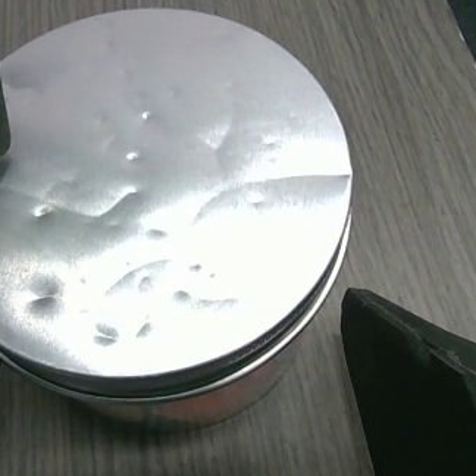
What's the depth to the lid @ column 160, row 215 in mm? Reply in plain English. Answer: 105 mm, roughly.
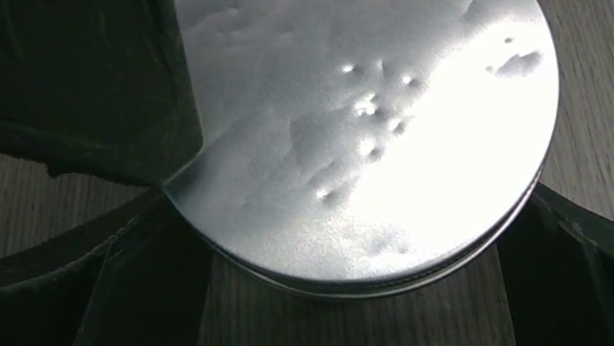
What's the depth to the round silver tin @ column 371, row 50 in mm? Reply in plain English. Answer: 100 mm, roughly.
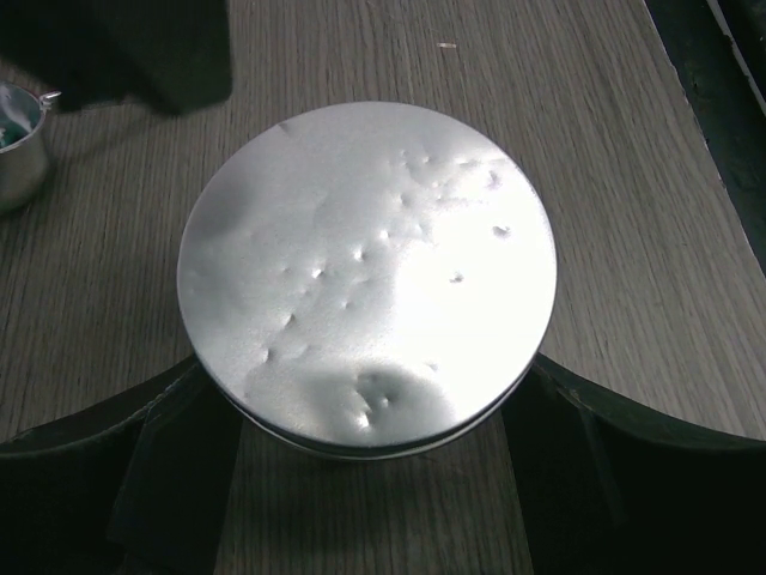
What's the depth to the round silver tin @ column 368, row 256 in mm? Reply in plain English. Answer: 98 mm, roughly.
